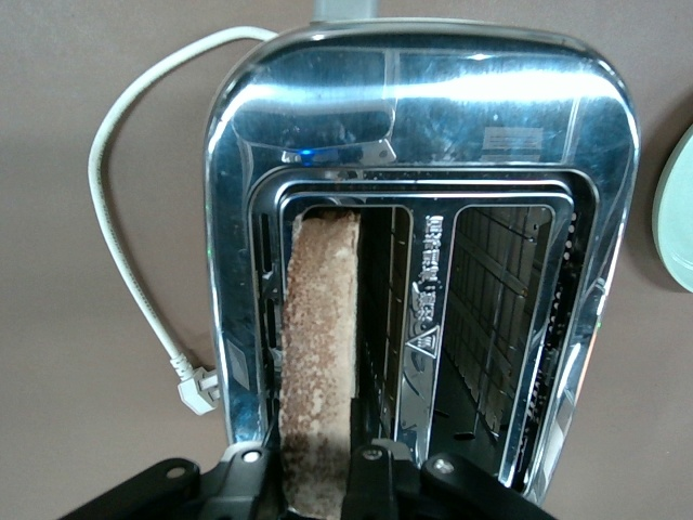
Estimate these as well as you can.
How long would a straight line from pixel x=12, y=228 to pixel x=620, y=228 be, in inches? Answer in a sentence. Pixel x=12, y=228 and pixel x=620, y=228 sit about 14.6 inches from each other.
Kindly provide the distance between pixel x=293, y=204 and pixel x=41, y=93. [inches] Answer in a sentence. From pixel x=293, y=204 to pixel x=41, y=93 it is 9.6 inches.
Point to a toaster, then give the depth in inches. x=433, y=109, 5.0 inches
